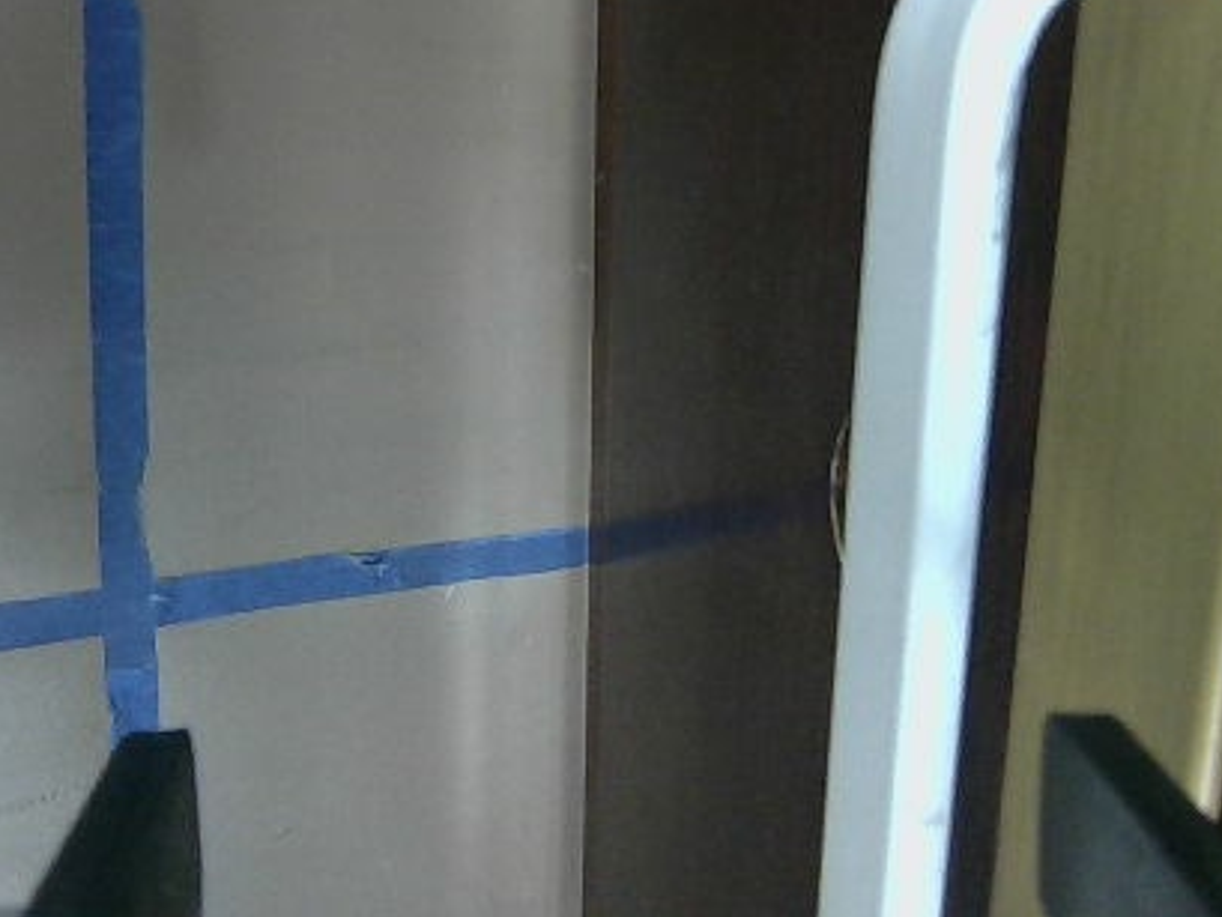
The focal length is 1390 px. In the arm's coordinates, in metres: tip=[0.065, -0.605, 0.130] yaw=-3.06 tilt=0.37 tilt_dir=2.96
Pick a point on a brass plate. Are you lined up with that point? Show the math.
Brass plate: at (1166, 279)
Where the gripper would land: (338, 416)
Offset right in the picture ≈ 0.050 m
Offset up in the picture ≈ 0.057 m
Picture right, in the arm's axes = (cos(yaw), sin(yaw)) = (cos(-3.06), sin(-3.06)) = (-0.997, -0.082)
Picture up, in the arm's axes = (-sin(yaw), cos(yaw)) = (0.082, -0.997)
Move = offset right · picture right + offset up · picture up = 0.050 · (-0.997, -0.082) + 0.057 · (0.082, -0.997) = (-0.045, -0.061) m
New position = tip + move = (0.065, -0.605) + (-0.045, -0.061) = (0.020, -0.666) m
Length of the move = √((-0.045)² + (-0.061)²) = 0.076 m
Lined up (within 0.02 m)? 0.076 ≥ 0.02, so no
